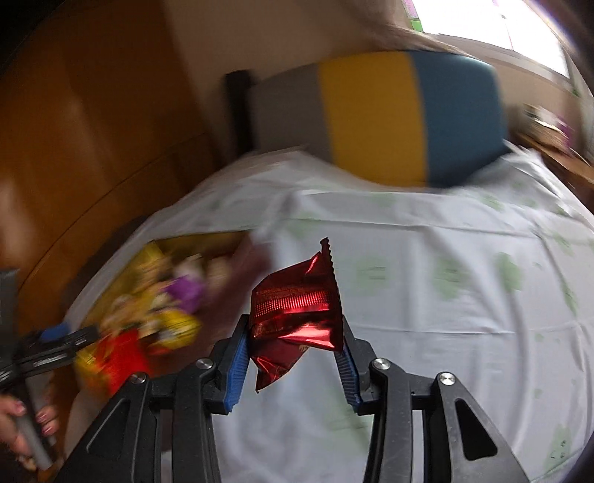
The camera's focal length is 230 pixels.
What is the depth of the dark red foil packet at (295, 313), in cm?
10.1
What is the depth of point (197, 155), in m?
1.246
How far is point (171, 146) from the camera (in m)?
1.063
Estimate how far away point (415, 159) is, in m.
0.704
